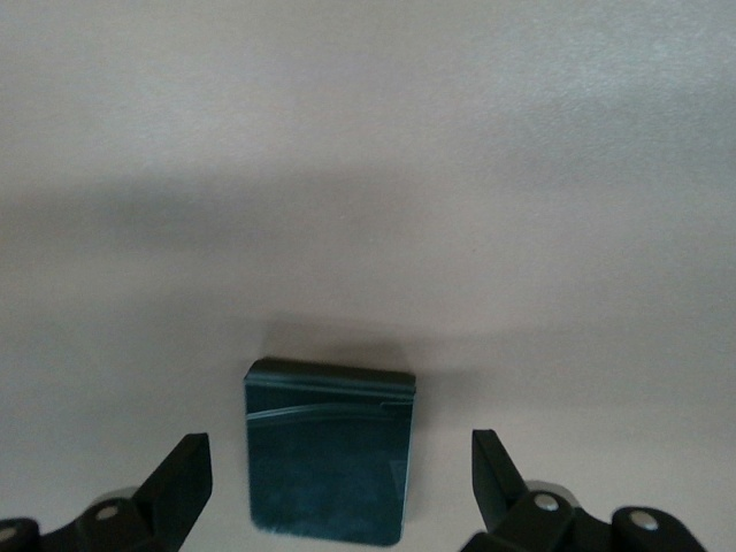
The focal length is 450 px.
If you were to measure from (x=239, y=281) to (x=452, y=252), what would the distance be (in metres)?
0.089

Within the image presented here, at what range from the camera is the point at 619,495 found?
200 mm

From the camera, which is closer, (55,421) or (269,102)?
(269,102)

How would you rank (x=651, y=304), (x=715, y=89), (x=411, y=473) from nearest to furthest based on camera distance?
(x=715, y=89)
(x=651, y=304)
(x=411, y=473)

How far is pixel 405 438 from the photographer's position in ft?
0.603

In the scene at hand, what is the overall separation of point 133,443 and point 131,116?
0.499ft

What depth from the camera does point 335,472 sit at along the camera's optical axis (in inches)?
7.55

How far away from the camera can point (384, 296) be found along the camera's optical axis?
0.184m

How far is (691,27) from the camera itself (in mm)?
148

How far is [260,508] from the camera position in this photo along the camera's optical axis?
202 mm

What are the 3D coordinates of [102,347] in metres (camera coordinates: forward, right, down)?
(0.204, -0.124, 0.032)

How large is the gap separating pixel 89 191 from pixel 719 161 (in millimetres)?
243

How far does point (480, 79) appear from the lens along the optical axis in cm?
15.8

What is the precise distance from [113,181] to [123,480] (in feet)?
0.490

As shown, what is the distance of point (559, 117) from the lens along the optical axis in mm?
159

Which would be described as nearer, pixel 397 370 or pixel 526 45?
pixel 526 45

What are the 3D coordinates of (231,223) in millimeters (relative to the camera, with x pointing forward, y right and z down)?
(181, -57, -22)

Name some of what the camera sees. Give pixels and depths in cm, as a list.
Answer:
- phone (330, 455): 18.9 cm
